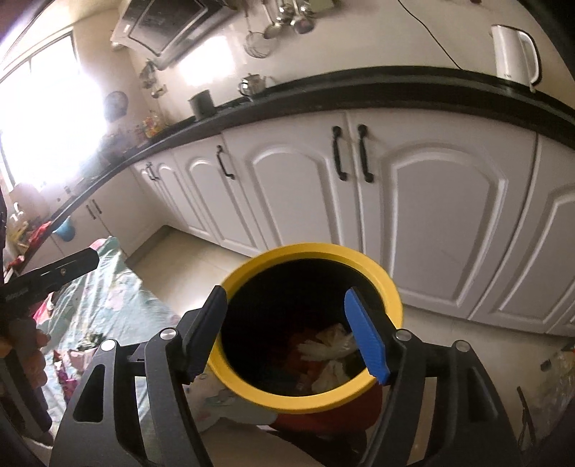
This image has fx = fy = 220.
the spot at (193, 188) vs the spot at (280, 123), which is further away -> The spot at (193, 188)
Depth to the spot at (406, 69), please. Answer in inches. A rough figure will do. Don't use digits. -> Twenty-two inches
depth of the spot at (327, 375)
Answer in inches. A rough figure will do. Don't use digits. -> Fourteen inches
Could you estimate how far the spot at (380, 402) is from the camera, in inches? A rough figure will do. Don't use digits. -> Thirteen inches
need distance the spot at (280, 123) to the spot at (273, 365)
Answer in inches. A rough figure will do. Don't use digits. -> Twenty-one inches
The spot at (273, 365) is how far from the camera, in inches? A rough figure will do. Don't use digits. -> Sixteen inches
